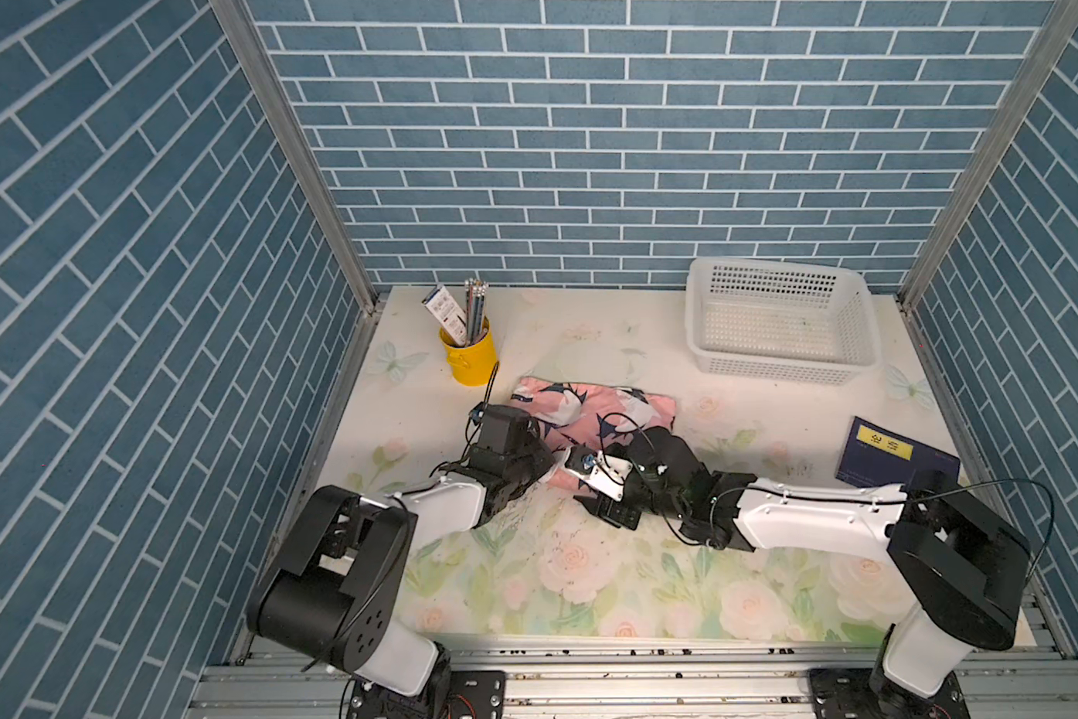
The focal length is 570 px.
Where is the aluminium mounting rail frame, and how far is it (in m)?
(604, 694), 0.766 m
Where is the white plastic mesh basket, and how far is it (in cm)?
(769, 322), 119.0 cm
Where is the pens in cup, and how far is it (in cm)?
(474, 292), 99.6 cm
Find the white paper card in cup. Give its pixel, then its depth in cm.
(437, 301), 98.4 cm
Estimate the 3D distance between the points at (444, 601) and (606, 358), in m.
0.517
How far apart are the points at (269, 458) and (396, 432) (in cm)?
19.8
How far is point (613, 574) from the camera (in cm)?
86.4
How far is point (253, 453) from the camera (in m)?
0.883
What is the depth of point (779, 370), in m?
1.038
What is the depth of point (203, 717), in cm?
73.9
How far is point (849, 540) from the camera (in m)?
0.517
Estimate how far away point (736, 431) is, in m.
1.016
